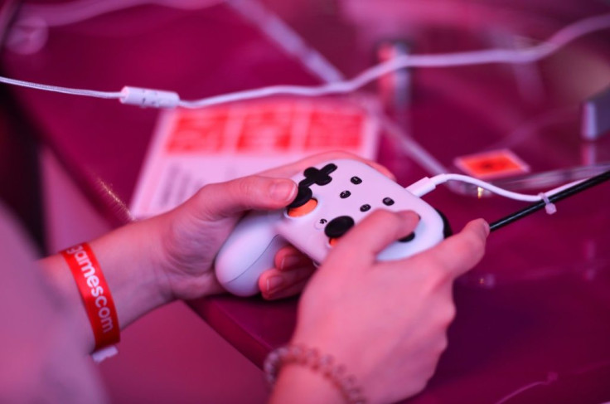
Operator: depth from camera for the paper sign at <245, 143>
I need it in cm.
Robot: Approx. 84.9cm.
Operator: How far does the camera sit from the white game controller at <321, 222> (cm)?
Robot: Approx. 62.3cm.
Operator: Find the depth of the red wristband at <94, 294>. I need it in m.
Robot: Approx. 0.696m.
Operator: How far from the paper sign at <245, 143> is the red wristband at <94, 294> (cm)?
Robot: Approx. 21.0cm.
